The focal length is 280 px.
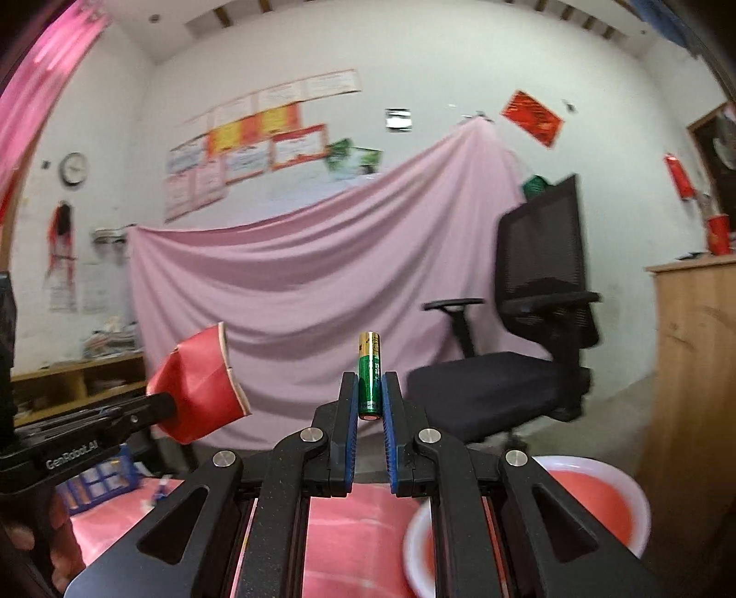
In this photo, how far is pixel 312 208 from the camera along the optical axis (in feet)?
3.505

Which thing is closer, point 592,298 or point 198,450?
point 592,298

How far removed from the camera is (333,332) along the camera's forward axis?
1.050 meters

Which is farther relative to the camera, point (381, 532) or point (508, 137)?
point (508, 137)

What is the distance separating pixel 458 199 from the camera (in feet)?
3.440

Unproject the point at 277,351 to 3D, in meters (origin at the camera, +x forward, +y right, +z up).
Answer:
(1.051, -0.342, -0.169)

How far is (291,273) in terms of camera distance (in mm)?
1076

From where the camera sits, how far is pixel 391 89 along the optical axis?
1109 mm

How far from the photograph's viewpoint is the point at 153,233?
1.070m

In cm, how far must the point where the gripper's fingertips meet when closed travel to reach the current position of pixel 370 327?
92.9

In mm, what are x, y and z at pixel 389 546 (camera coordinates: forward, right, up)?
(221, 25, -255)

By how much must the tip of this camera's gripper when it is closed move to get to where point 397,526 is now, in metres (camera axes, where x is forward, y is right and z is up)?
(0.130, 0.036, -0.222)

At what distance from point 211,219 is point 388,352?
1004 mm

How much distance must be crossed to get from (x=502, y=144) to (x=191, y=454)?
2.157m

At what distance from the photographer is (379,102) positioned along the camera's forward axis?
43.75 inches

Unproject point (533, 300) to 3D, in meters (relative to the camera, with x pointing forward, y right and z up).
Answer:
(0.380, 0.258, 0.011)

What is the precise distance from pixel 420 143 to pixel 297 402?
121.2 centimetres

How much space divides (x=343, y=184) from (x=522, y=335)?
91.6 centimetres

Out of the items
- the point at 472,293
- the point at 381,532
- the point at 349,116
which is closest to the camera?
the point at 381,532

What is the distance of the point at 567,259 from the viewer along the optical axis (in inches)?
21.86

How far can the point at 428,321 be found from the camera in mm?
1033

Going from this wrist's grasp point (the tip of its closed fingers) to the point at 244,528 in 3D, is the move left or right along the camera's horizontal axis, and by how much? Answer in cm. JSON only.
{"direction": "left", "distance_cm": 3.3}

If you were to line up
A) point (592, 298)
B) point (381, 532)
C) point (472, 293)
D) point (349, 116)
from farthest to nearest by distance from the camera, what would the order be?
point (349, 116)
point (472, 293)
point (592, 298)
point (381, 532)

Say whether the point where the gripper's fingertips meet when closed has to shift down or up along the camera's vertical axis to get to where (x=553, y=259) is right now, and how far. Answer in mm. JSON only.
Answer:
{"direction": "up", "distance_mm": 164}

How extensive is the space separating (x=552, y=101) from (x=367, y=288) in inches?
62.83

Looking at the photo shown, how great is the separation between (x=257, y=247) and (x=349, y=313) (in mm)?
464
